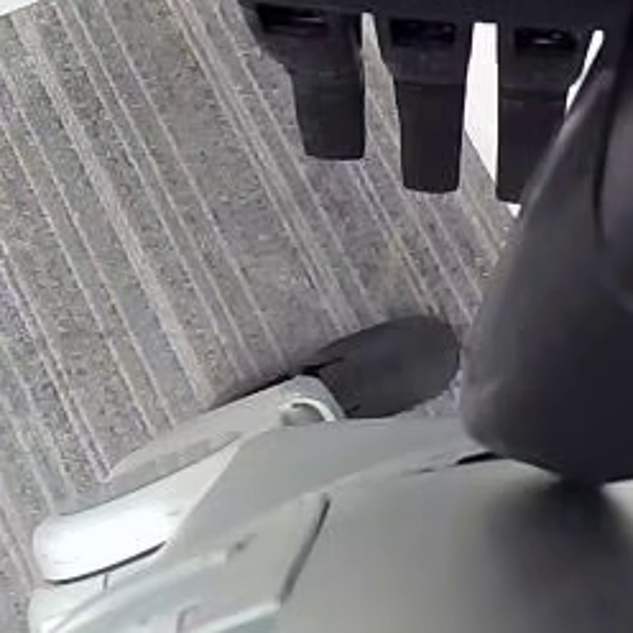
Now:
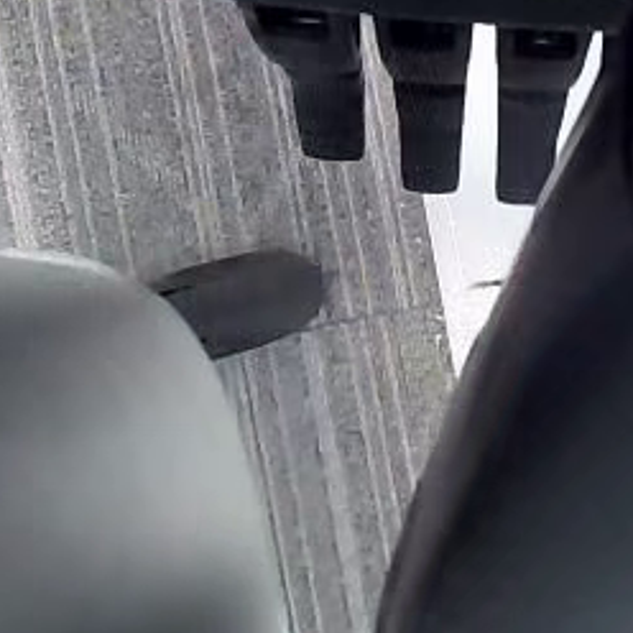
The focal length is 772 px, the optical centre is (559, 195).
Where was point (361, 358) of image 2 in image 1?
hidden
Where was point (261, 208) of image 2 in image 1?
[383, 287]
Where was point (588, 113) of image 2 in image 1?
on the gripper
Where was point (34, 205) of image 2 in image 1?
[194, 346]
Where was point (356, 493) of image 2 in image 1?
hidden
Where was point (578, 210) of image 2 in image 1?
on the gripper
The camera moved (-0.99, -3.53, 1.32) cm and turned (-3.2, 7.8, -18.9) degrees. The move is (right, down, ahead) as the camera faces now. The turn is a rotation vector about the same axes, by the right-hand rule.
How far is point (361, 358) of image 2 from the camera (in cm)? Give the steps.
Same point in image 1: hidden, so can't triangulate
Depth: about 62.3 cm
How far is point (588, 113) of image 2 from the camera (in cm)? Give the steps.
Same point in image 1: it moves with the camera, so can't triangulate
Depth: about 6.1 cm
